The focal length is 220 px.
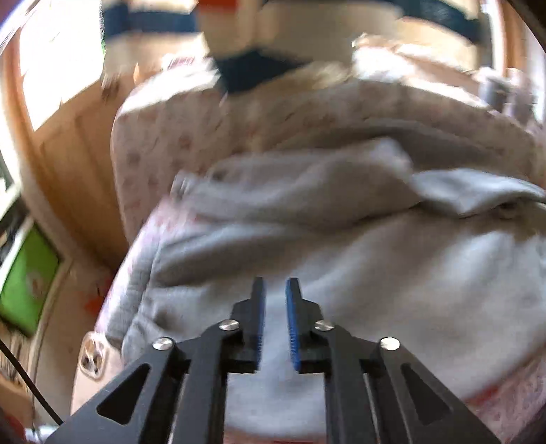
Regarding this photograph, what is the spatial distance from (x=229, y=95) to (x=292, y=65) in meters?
0.09

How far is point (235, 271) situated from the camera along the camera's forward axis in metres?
0.18

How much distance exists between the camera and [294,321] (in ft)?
0.27

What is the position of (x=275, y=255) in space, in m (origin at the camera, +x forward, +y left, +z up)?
(0.188, -0.003, -0.030)

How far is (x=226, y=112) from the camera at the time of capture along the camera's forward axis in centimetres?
31.9

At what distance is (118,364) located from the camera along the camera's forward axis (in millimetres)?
122

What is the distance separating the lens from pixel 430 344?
11.1 cm

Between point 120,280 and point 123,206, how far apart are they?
0.28m

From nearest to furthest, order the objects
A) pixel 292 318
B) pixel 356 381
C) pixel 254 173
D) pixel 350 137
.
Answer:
pixel 356 381, pixel 292 318, pixel 254 173, pixel 350 137

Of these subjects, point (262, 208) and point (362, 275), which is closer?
point (362, 275)

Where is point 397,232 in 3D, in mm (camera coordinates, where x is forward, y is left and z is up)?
(183, -119, -10)

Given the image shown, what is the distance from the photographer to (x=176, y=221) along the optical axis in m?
0.27

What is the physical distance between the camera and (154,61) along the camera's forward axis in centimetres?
34.4

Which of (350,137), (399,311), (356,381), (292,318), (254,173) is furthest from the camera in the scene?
(350,137)

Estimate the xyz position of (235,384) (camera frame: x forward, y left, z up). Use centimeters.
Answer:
(11.7, 2.6, -11.1)

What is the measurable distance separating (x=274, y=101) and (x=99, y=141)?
60.7cm

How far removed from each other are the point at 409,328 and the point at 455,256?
0.11 metres

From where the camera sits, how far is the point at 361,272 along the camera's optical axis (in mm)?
162

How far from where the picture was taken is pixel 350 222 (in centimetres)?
20.4

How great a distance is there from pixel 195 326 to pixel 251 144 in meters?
0.30

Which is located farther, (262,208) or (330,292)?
(262,208)

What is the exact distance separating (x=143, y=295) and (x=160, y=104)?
31.2cm
